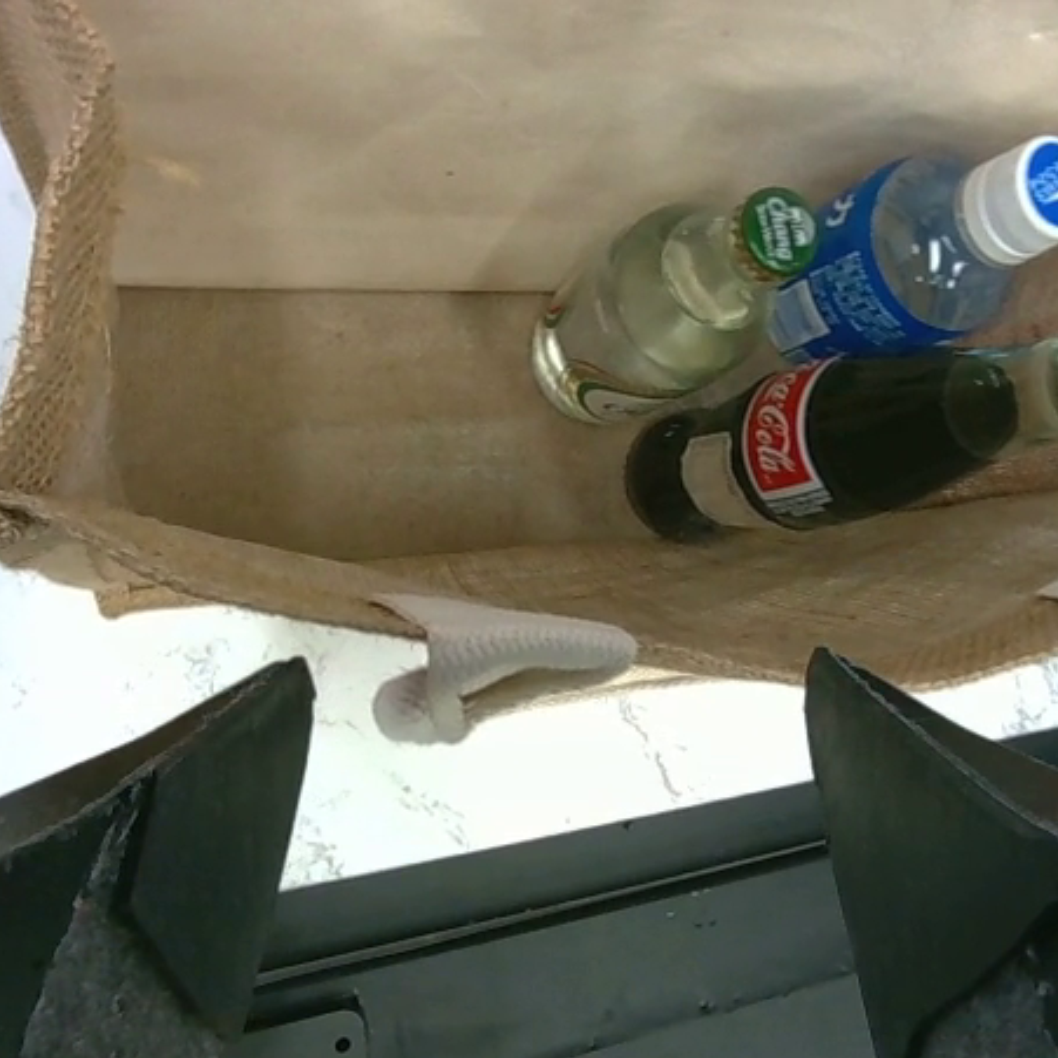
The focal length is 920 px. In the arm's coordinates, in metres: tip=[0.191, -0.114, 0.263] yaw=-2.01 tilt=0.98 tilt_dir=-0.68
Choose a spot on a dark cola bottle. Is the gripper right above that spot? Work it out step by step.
Dark cola bottle: at (836, 439)
Spot straight below the gripper: (551, 680)
Error right in the image ≈ 0.128 m
Error up in the image ≈ 0.067 m
Image right, in the arm's axes = (cos(yaw), sin(yaw)) = (cos(-2.01), sin(-2.01)) = (-0.425, -0.905)
Image up, in the arm's axes = (-sin(yaw), cos(yaw)) = (0.905, -0.425)
Move = error right * image right + error up * image up = 0.128 * (-0.425, -0.905) + 0.067 * (0.905, -0.425) = (0.006, -0.144) m
Target = tip + move = (0.191, -0.114) + (0.006, -0.144) = (0.197, -0.258) m
Distance to move = sqrt(0.006^2 + (-0.144)^2) = 0.144 m
Lined up (within 0.02 m)? 0.144 >= 0.02, so no
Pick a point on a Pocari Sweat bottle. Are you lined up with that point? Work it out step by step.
Pocari Sweat bottle: at (923, 245)
Spot straight below the gripper: (551, 680)
Error right in the image ≈ 0.150 m
Error up in the image ≈ 0.126 m
Image right, in the arm's axes = (cos(yaw), sin(yaw)) = (cos(-2.01), sin(-2.01)) = (-0.425, -0.905)
Image up, in the arm's axes = (-sin(yaw), cos(yaw)) = (0.905, -0.425)
Move = error right * image right + error up * image up = 0.150 * (-0.425, -0.905) + 0.126 * (0.905, -0.425) = (0.050, -0.189) m
Target = tip + move = (0.191, -0.114) + (0.050, -0.189) = (0.241, -0.303) m
Distance to move = sqrt(0.050^2 + (-0.189)^2) = 0.196 m
Lined up (within 0.02 m)? 0.196 >= 0.02, so no
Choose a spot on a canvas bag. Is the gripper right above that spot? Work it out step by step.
Canvas bag: at (261, 428)
Spot straight below the gripper: (551, 680)
Error right in the image ≈ -0.043 m
Error up in the image ≈ 0.091 m
Image right, in the arm's axes = (cos(yaw), sin(yaw)) = (cos(-2.01), sin(-2.01)) = (-0.425, -0.905)
Image up, in the arm's axes = (-sin(yaw), cos(yaw)) = (0.905, -0.425)
Move = error right * image right + error up * image up = -0.043 * (-0.425, -0.905) + 0.091 * (0.905, -0.425) = (0.101, 0.000) m
Target = tip + move = (0.191, -0.114) + (0.101, 0.000) = (0.292, -0.114) m
Distance to move = sqrt(0.101^2 + 0.000^2) = 0.101 m
Lined up (within 0.02 m)? 0.101 >= 0.02, so no
